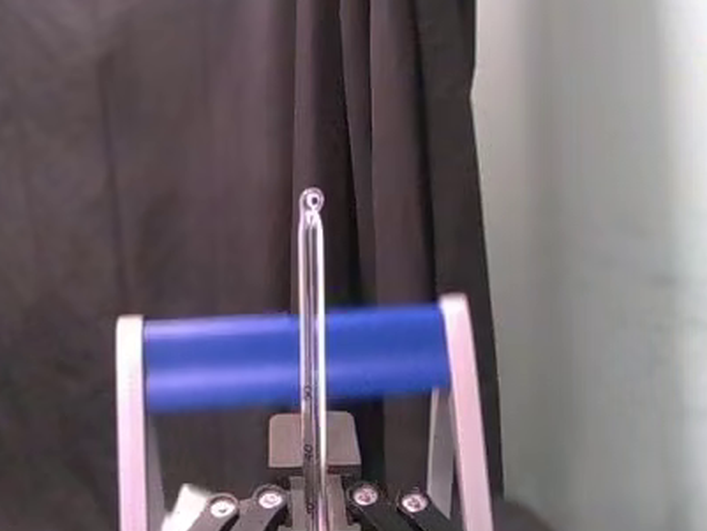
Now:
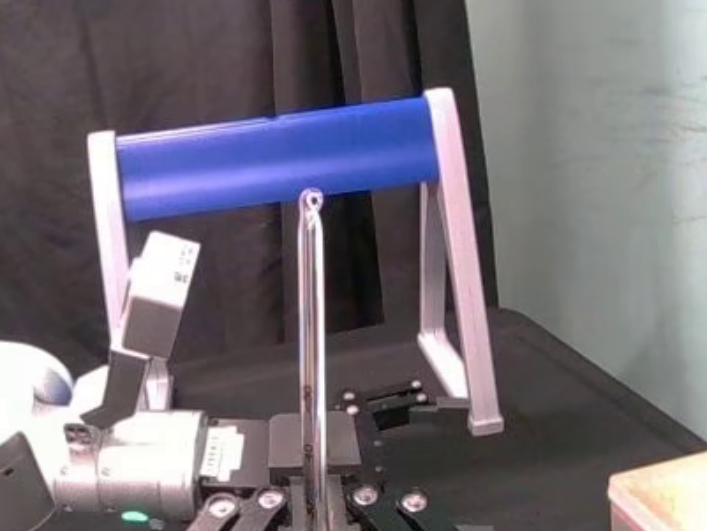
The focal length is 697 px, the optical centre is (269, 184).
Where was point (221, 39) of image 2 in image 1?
[242, 189]
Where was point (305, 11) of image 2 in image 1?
[326, 173]
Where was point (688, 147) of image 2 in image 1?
[697, 341]
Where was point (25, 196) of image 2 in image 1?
[37, 323]
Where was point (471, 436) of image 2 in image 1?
out of view
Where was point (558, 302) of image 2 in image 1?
[564, 475]
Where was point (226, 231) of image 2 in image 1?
hidden
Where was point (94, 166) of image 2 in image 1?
[122, 354]
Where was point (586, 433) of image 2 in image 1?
out of view
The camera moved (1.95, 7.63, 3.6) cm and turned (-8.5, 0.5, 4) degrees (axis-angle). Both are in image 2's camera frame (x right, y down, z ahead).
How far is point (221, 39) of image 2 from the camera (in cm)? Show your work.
In image 1: (242, 189)
Lens distortion: small
With the camera's turn undone = (242, 189) rotated by (8.5, -0.5, -4) degrees = (232, 87)
Shift in y = 87 − 39 = 48 px
Pixels from centre = 87 − 184 = -97 px
Depth = (focal length × move down − pixels from centre × move ahead) / shift = (697 × 7.63 − (-97) × 3.6) / 48 = (5318.11 − (-349.2)) / 48 = 5667.31 / 48 = 118.1 cm
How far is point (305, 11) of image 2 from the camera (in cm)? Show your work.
In image 1: (326, 173)
Lens distortion: small
With the camera's turn undone = (326, 173) rotated by (8.5, -0.5, -4) degrees = (316, 65)
Shift in y = 65 − 11 = 54 px
Pixels from centre = 65 − 184 = -119 px
Depth = (focal length × move down − pixels from centre × move ahead) / shift = (697 × 7.63 − (-119) × 3.6) / 54 = (5318.11 − (-428.4)) / 54 = 5746.51 / 54 = 106.4 cm
